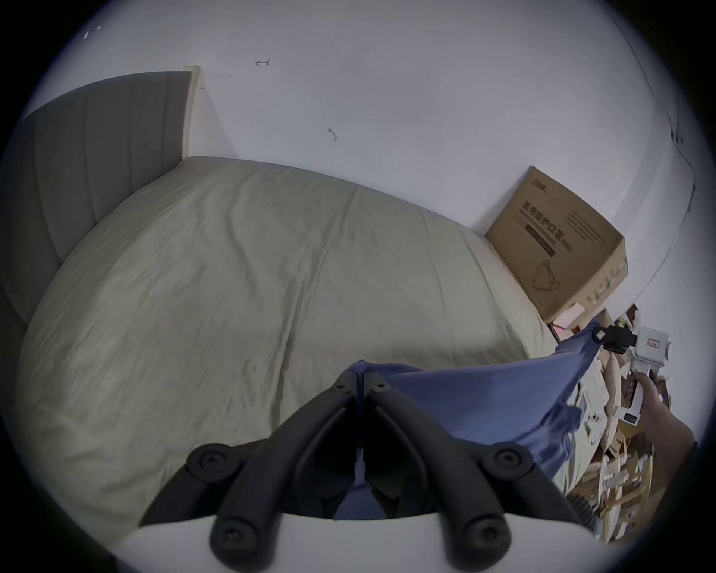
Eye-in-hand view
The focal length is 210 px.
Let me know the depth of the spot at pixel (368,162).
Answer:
Depth: 742 millimeters.
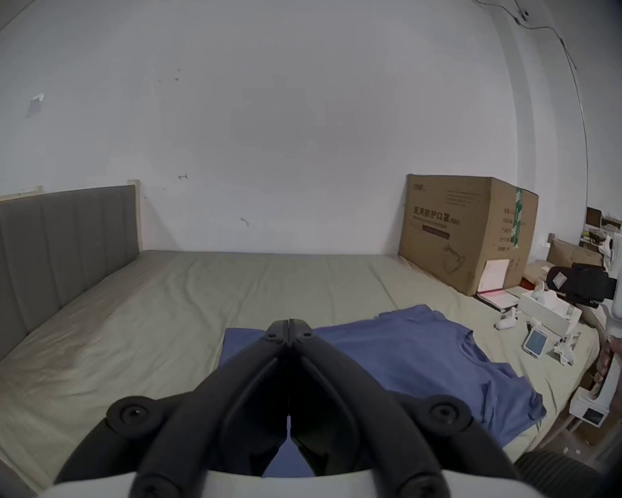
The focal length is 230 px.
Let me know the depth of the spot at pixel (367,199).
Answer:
Depth: 1236 millimeters.
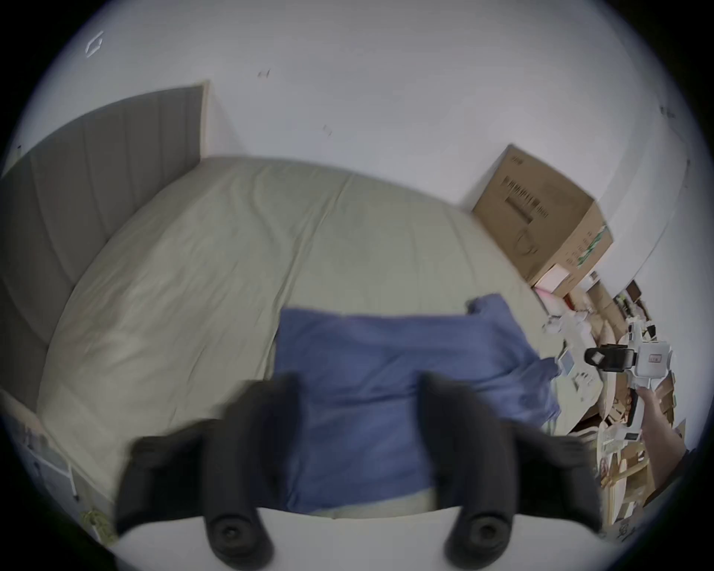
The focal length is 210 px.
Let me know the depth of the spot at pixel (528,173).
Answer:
Depth: 716 millimeters.
